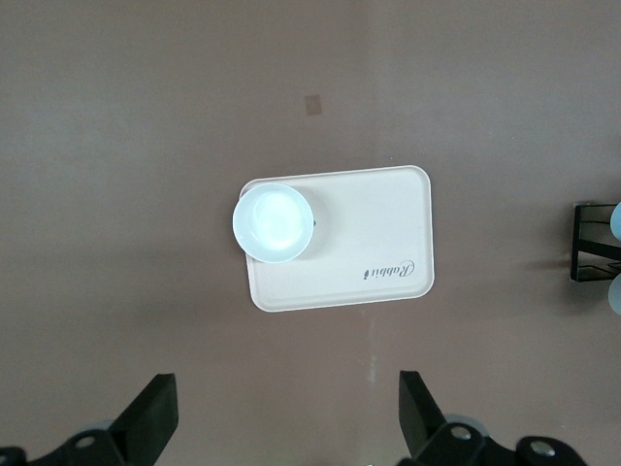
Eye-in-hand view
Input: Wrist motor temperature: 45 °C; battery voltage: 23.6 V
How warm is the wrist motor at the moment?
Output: The wrist motor is at 45 °C.
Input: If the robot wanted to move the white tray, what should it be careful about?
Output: It should keep the tray level or first lift off the pale blue round item so it doesn't slide off.
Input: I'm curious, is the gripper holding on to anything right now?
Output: No, nothing
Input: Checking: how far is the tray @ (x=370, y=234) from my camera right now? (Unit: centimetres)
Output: 61.6 centimeters.
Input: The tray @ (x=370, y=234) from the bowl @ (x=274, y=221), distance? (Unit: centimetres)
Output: 15.8 centimeters.
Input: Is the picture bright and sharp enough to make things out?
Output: Yes, the light is soft and even, and the main objects are clear enough to make out.
